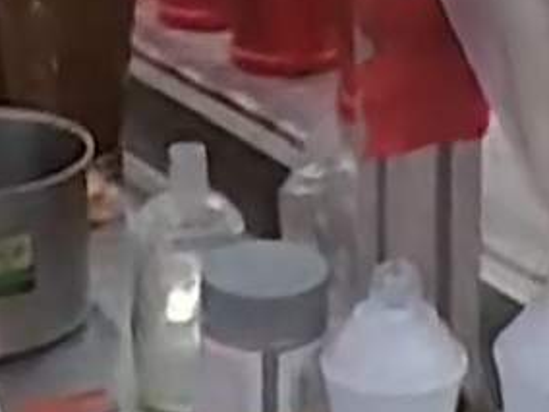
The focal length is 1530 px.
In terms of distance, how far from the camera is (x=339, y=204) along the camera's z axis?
2.464ft

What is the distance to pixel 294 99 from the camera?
1.094 metres

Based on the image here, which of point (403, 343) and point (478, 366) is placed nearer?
point (403, 343)

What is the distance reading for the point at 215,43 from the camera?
1225 mm

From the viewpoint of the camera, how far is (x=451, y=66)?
61.6cm

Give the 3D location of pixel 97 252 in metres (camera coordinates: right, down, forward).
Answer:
(-0.106, 0.028, 0.944)

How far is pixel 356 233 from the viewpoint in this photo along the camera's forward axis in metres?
0.758

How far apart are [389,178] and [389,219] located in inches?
0.71

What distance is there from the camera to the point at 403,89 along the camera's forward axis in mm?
624

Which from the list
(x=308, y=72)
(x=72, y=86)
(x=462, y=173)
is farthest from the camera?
(x=308, y=72)

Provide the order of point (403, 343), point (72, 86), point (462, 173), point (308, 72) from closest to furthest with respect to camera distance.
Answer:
1. point (403, 343)
2. point (462, 173)
3. point (72, 86)
4. point (308, 72)

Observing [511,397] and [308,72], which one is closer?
[511,397]

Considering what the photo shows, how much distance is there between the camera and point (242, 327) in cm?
61.1

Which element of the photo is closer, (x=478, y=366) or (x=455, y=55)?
(x=455, y=55)

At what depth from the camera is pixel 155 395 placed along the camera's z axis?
73.5cm

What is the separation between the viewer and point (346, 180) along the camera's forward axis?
74.2 centimetres

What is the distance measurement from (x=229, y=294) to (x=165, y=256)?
9.2 centimetres

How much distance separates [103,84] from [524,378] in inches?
17.65

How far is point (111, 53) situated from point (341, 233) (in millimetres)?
260

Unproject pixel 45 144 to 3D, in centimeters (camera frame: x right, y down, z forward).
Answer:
(-12.0, -3.3, 83.3)

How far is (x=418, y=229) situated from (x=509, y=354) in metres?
0.079

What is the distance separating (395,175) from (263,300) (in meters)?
0.078

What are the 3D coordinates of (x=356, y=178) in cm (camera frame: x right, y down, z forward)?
(4.0, -1.3, 73.9)
